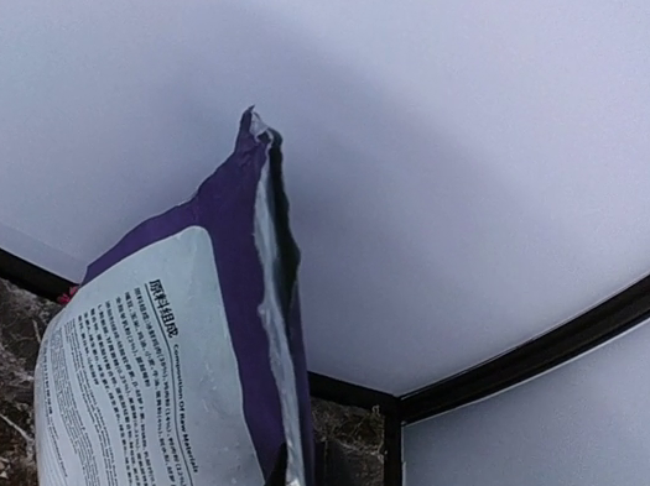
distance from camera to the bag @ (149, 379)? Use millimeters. Its depth is about 130 mm.
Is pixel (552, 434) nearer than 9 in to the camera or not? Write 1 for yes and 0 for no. 0
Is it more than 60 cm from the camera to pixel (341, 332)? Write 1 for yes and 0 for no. 0
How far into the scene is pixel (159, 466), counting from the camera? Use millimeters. I'd say 117 mm.
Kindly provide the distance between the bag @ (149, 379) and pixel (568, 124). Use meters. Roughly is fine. About 0.26 m.
